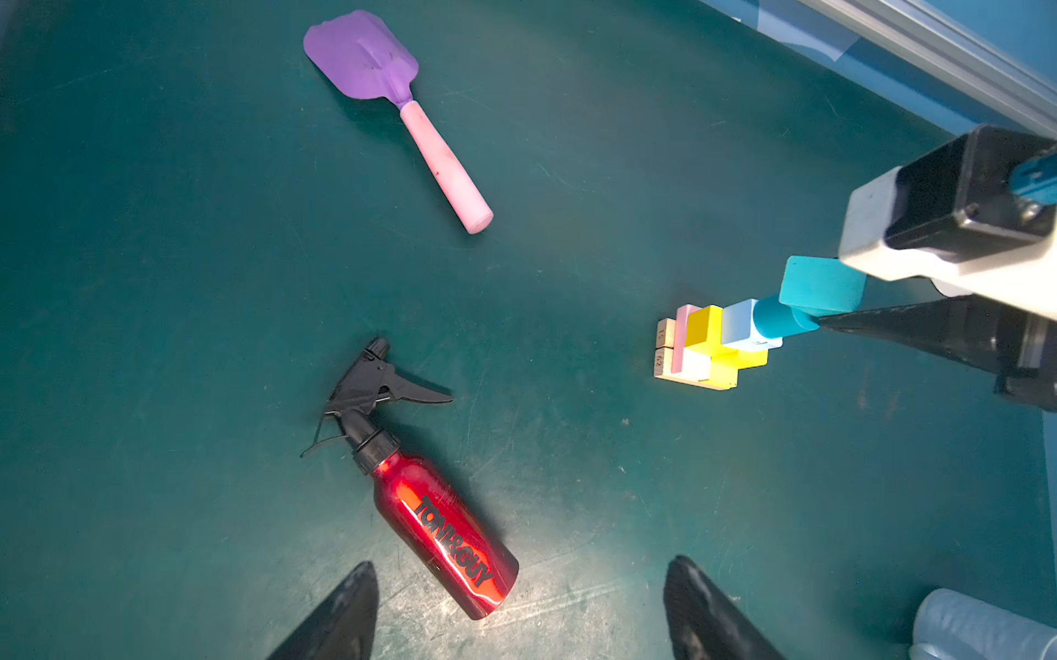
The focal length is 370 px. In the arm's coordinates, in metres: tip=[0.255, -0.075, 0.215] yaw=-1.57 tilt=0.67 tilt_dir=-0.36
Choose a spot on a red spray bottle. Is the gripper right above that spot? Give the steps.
Red spray bottle: pixel (441, 526)
Going straight down, the gripper lands at: (451, 485)
Gap right in the picture ~ -0.006 m
Gap up in the picture ~ -0.023 m
Picture right, in the arm's axes = (cos(yaw), sin(yaw)) = (cos(-1.57), sin(-1.57)) = (0.001, -1.000)
Picture up, in the arm's axes = (-sin(yaw), cos(yaw)) = (1.000, 0.001)
Move = gap right * picture right + gap up * picture up = -0.006 * (0.001, -1.000) + (-0.023) * (1.000, 0.001) = (-0.023, 0.006) m
Target = tip + move = (0.255, -0.075) + (-0.023, 0.006) = (0.232, -0.069) m
Length of the move = sqrt((-0.023)**2 + 0.006**2) = 0.024 m
Lined up (within 0.02 m)? 0.024 >= 0.02, so no
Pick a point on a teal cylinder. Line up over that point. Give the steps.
Teal cylinder: pixel (780, 320)
Going straight down, the gripper lands at: (451, 485)
Gap right in the picture ~ 0.218 m
Gap up in the picture ~ 0.104 m
Picture right, in the arm's axes = (cos(yaw), sin(yaw)) = (cos(-1.57), sin(-1.57)) = (0.001, -1.000)
Picture up, in the arm's axes = (-sin(yaw), cos(yaw)) = (1.000, 0.001)
Move = gap right * picture right + gap up * picture up = 0.218 * (0.001, -1.000) + 0.104 * (1.000, 0.001) = (0.104, -0.218) m
Target = tip + move = (0.255, -0.075) + (0.104, -0.218) = (0.359, -0.293) m
Length of the move = sqrt(0.104**2 + (-0.218)**2) = 0.242 m
Lined up before the move (within 0.02 m)? 0.242 >= 0.02, so no
